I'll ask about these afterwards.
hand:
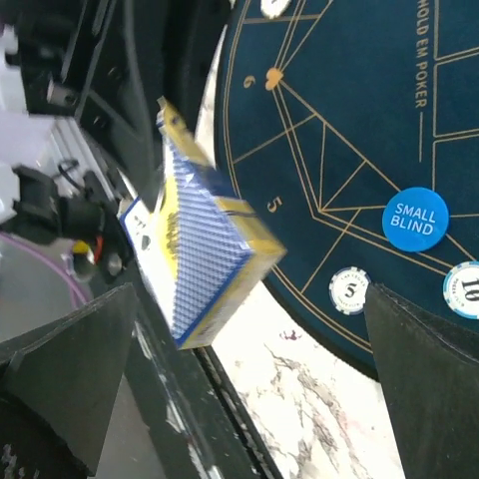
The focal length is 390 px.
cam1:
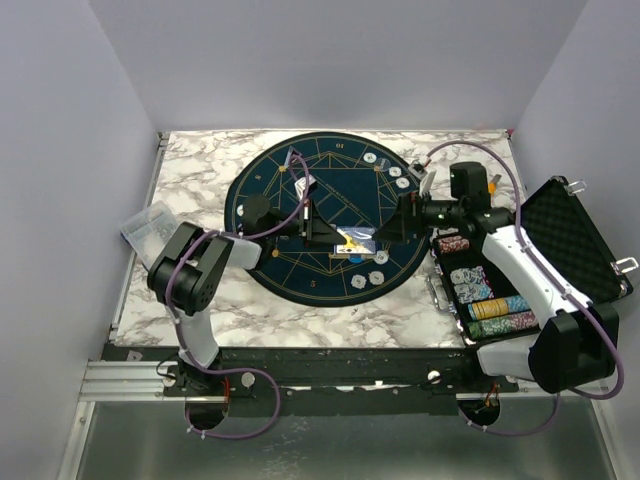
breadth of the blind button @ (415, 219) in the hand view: 50 millimeters
